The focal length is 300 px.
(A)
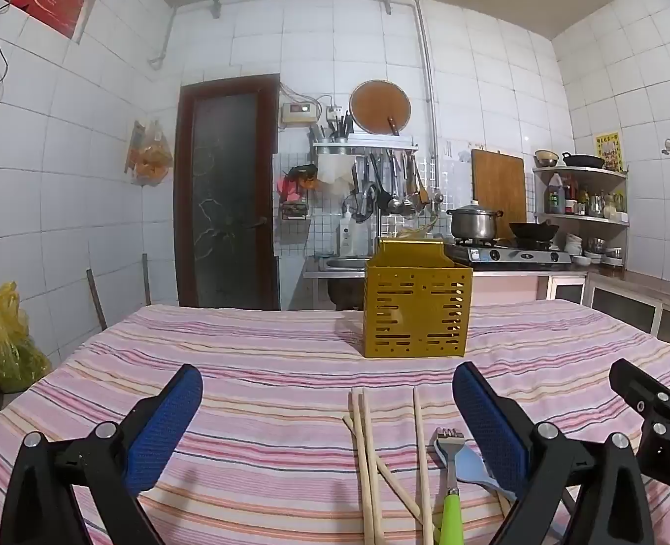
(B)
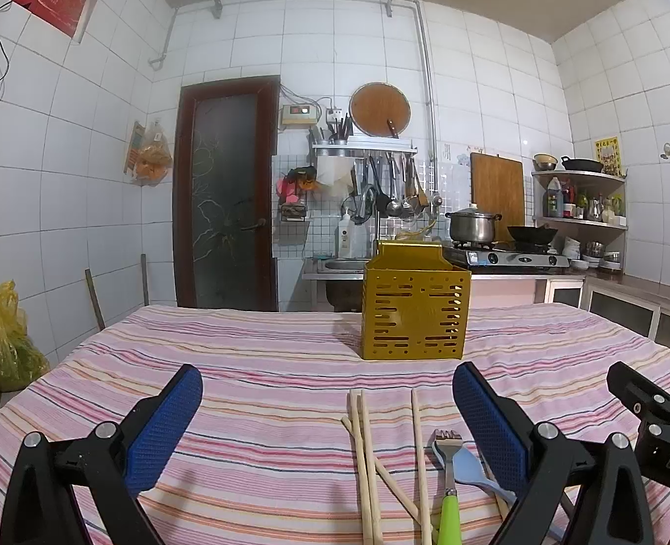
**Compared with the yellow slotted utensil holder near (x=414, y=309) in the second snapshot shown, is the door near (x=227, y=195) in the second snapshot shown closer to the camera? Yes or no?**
No.

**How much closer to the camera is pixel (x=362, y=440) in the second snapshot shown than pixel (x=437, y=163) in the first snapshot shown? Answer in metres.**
1.44 m.

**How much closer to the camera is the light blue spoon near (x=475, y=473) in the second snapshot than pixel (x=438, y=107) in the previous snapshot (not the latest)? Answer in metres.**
1.46 m.

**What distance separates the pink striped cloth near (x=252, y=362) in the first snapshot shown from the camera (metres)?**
0.38 m.

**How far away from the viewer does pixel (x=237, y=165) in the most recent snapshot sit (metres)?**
1.66 m.

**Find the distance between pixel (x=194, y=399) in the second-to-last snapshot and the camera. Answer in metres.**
0.09 m.

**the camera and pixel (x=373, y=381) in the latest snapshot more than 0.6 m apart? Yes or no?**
No.

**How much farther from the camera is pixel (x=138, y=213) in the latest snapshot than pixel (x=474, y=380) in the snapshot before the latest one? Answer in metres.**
1.53 m.

